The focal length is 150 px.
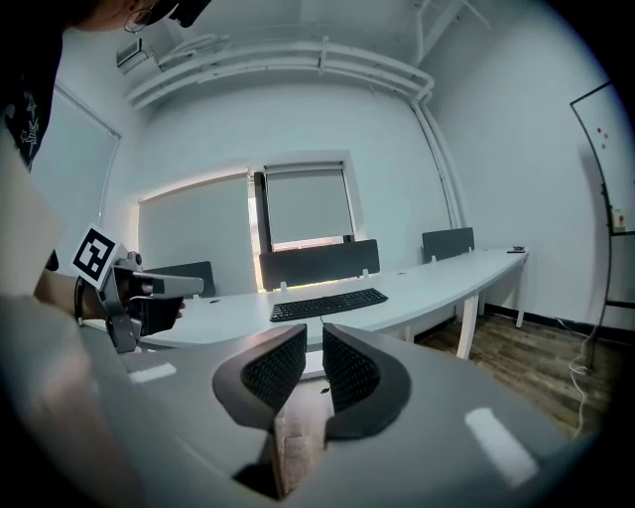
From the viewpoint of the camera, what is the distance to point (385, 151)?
3.735ft

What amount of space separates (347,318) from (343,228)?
919 millimetres

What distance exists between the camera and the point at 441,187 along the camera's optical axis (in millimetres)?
1241

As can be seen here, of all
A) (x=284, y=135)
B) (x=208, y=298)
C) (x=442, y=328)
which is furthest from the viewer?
(x=442, y=328)

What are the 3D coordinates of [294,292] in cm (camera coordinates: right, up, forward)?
(-12.8, -23.4, 85.1)

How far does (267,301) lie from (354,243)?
0.64 meters

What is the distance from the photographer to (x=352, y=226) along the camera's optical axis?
4.151 ft

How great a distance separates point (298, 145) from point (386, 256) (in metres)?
1.11

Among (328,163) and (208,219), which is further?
(328,163)

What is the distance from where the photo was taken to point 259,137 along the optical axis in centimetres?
99.8

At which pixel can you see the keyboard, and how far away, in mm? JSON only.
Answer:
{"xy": [328, 306], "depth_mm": 533}

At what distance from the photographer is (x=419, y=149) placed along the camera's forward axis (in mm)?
1215

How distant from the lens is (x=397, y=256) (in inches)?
43.75

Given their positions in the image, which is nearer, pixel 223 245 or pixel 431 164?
pixel 223 245

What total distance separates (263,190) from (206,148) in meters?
0.63

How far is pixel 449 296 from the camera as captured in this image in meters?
0.43

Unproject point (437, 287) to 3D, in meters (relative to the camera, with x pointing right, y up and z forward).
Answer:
(0.524, -0.153, 0.539)

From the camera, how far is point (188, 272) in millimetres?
840
